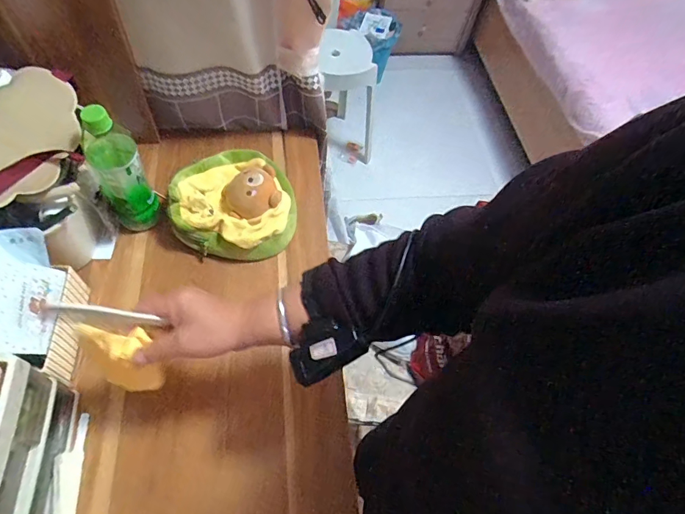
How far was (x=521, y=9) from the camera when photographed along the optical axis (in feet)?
5.67

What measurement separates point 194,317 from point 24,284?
248 mm

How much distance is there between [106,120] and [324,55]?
1.00 metres

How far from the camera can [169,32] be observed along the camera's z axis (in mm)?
582

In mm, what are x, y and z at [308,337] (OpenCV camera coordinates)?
(-32, 74, 391)

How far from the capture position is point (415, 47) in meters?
2.11

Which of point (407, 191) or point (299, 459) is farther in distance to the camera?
point (407, 191)

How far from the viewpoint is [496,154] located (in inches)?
66.14

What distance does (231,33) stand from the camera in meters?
0.59

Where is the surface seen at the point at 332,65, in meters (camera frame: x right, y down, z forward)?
(-0.035, -0.620, 1.391)

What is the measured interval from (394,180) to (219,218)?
47.42 inches

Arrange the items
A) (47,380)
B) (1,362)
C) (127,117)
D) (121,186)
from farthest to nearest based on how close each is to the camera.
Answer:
(127,117)
(121,186)
(47,380)
(1,362)

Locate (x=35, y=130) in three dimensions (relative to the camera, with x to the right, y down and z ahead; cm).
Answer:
(-37.2, -15.4, 49.1)

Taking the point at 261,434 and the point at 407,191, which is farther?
the point at 407,191

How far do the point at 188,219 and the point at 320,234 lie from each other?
7.94 inches

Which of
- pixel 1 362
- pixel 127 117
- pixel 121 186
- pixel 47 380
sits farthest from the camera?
pixel 127 117

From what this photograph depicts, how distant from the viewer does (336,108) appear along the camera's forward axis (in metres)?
1.78

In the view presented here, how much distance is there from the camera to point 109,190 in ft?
1.85

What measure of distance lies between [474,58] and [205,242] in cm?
154.5

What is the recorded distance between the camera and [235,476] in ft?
1.62

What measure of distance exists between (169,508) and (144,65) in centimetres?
59.6

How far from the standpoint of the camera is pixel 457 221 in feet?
1.15
